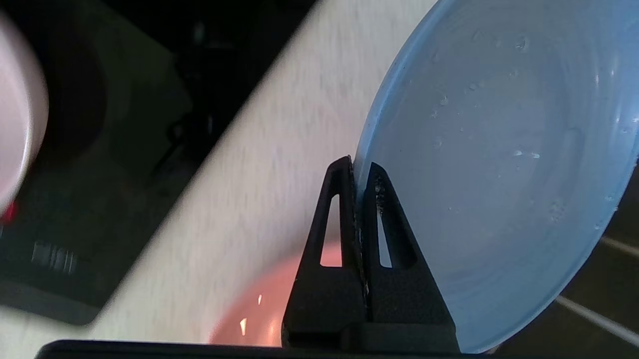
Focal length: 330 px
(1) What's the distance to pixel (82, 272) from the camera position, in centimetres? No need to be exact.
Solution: around 19 centimetres
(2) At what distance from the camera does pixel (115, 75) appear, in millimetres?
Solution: around 174 millimetres
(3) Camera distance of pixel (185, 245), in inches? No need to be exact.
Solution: around 8 inches
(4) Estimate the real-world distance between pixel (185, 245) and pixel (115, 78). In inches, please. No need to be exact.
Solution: around 4 inches
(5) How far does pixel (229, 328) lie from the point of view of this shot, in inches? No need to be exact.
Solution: around 9 inches
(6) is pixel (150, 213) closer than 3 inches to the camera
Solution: nope
